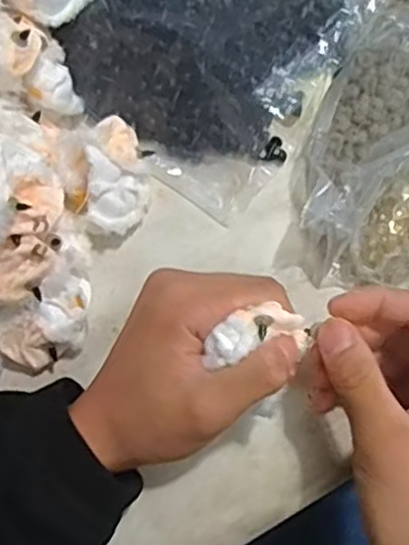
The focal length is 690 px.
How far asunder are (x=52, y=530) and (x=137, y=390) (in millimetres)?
76

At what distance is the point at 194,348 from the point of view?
0.315 m

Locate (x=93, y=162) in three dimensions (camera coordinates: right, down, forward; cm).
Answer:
(-5.9, -5.9, 37.4)

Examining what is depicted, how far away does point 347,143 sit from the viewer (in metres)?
0.382

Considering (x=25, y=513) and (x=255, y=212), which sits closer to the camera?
(x=25, y=513)

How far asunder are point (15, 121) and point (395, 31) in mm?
218

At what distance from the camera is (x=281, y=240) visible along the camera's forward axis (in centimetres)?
39.1

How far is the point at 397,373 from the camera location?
336 mm

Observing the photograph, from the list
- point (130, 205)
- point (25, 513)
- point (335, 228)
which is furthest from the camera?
point (130, 205)

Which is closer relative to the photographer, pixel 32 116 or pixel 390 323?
pixel 390 323

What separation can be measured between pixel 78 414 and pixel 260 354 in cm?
9.4

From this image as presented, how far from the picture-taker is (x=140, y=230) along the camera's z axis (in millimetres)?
401

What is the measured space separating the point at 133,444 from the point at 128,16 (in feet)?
0.776

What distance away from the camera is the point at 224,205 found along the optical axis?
398mm

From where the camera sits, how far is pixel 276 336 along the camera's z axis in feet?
1.043

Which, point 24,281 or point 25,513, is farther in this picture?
point 24,281

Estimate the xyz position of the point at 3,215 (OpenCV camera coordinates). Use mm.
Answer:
(-96, -28, 340)

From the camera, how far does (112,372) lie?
33.4cm

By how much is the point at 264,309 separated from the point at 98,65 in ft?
0.612

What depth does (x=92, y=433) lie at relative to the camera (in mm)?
328

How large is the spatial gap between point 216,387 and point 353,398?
60 mm

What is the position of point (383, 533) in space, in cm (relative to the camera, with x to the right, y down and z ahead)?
(7.6, 11.1, 29.0)

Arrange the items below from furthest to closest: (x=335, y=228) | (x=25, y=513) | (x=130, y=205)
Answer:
1. (x=130, y=205)
2. (x=335, y=228)
3. (x=25, y=513)
